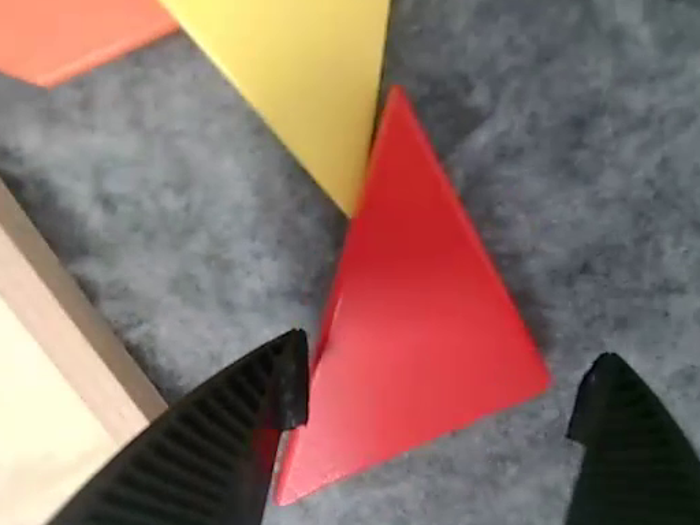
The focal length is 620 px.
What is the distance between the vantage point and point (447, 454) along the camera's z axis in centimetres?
14.9

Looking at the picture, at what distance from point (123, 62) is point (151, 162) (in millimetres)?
20

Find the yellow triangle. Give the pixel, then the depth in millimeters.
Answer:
[282,22], 102 millimeters

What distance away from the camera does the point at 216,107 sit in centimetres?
12.1

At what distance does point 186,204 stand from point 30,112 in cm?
3.6

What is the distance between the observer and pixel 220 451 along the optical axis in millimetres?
93

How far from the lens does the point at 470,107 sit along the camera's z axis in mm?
117

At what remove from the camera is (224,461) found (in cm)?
9.1

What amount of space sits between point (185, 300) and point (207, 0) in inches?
2.60

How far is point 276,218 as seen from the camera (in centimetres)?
12.9

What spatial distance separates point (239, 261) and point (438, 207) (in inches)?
1.78

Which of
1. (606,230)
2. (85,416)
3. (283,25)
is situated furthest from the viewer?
(85,416)

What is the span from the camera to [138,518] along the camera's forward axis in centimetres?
8.1

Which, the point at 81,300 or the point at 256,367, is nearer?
the point at 256,367

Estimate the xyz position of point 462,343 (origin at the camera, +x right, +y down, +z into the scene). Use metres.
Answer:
(0.023, 0.016, 0.126)

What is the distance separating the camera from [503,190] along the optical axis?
0.12 m

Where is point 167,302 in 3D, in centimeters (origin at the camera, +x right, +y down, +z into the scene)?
(-4.1, 0.9, 13.9)

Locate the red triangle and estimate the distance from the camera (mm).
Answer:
[419,323], 125 mm

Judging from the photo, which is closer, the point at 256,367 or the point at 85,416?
the point at 256,367
